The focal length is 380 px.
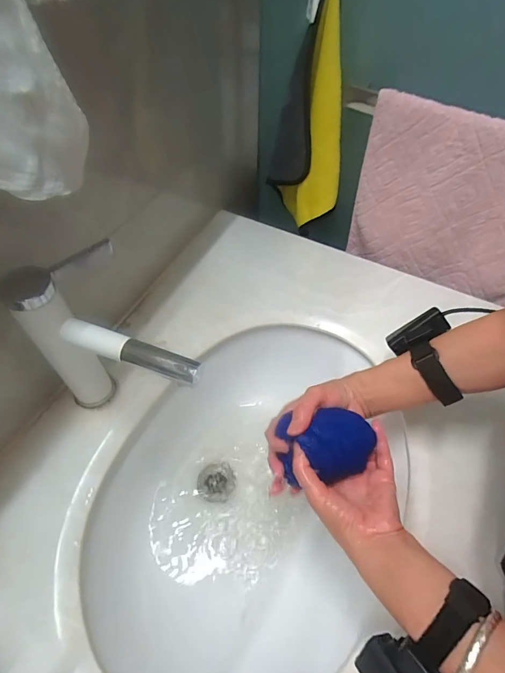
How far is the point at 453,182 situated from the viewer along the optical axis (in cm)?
56.1

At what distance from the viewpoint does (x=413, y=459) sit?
18.45 inches

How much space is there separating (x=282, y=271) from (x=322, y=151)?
0.220 metres

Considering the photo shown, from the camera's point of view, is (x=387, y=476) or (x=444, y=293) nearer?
(x=387, y=476)

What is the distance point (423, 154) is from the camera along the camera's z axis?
1.828 ft

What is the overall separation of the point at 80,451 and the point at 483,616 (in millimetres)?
449

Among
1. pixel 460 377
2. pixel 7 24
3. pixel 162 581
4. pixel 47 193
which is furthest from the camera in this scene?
pixel 162 581

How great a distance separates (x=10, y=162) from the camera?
24.3cm

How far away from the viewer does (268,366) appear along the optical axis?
648mm

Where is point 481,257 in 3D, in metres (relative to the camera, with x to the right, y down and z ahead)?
(0.395, -0.136, 0.630)

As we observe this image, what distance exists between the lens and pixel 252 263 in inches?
27.23

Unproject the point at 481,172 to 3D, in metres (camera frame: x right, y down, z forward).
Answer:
(0.334, -0.238, 0.536)

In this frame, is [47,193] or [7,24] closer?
[7,24]

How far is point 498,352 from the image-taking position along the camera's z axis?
1.167 ft

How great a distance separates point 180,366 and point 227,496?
11.96 inches

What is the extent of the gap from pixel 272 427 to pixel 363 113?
50.8 cm

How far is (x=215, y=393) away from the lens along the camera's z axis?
2.102ft

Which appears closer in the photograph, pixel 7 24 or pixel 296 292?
pixel 7 24

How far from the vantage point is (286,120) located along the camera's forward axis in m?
0.593

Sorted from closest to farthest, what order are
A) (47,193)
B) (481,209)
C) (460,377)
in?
(47,193), (460,377), (481,209)

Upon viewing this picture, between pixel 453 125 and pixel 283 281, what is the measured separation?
1.088 feet

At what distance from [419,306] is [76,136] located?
1.726 ft

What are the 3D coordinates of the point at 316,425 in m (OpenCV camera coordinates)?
(0.066, 0.090, 0.380)
